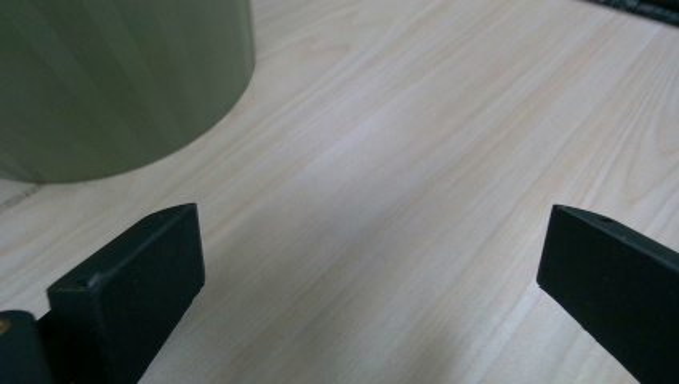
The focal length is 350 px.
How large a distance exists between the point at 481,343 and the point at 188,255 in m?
0.11

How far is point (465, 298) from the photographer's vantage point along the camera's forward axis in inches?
5.34

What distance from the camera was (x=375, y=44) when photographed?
0.701 feet

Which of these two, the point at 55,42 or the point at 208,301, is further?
the point at 208,301

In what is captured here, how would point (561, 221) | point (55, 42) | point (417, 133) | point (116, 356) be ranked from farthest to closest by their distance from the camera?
point (417, 133)
point (55, 42)
point (561, 221)
point (116, 356)

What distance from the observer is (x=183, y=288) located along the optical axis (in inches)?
2.99

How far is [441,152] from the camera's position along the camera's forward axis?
0.562 feet

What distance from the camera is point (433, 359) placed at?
125 mm

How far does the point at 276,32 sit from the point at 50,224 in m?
0.16

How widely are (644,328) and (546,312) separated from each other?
77mm

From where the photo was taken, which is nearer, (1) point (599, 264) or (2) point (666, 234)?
(1) point (599, 264)

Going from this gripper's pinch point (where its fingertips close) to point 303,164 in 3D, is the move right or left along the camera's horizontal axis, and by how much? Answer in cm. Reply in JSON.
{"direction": "left", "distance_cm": 2.7}

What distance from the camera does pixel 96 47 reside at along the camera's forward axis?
0.11m

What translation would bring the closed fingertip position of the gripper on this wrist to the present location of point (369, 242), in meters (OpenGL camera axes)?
(0.003, -0.014, -0.033)

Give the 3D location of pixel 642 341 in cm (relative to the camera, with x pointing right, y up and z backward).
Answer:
(5.6, -2.8, -6.4)

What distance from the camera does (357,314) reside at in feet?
0.43

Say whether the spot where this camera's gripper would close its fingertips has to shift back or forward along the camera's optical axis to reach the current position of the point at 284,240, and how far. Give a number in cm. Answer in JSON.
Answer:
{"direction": "forward", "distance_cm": 3.3}

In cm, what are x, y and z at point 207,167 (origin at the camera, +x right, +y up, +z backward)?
(-6.3, 1.2, -16.5)

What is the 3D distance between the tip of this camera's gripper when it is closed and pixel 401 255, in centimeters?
3.9

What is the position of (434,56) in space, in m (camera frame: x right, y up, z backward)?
(0.057, 0.081, -0.208)

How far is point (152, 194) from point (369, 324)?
0.11 meters

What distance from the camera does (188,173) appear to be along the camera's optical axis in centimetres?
16.3

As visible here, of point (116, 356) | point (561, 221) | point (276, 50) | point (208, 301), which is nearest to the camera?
point (116, 356)

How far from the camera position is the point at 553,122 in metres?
0.18

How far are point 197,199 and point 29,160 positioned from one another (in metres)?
0.07

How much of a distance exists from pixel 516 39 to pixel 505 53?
18mm

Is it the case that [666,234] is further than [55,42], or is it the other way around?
[666,234]
